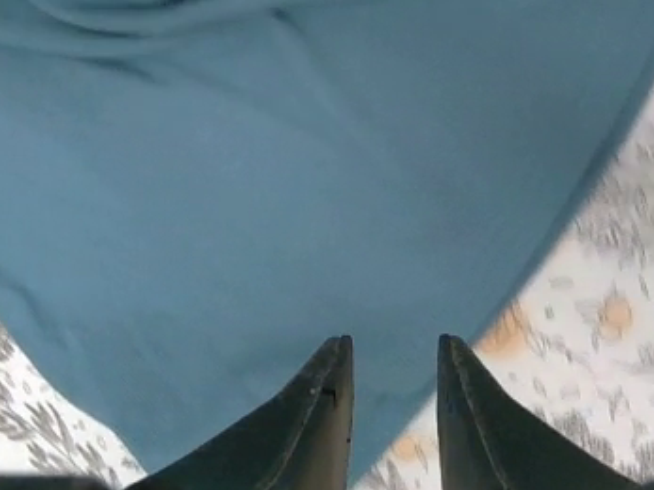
Relative to the camera, the garment located at (392, 49) sits at a depth of 28.4 cm.
To be in line with the garment located at (392, 49), the fingertips should slide 0.2 cm left.
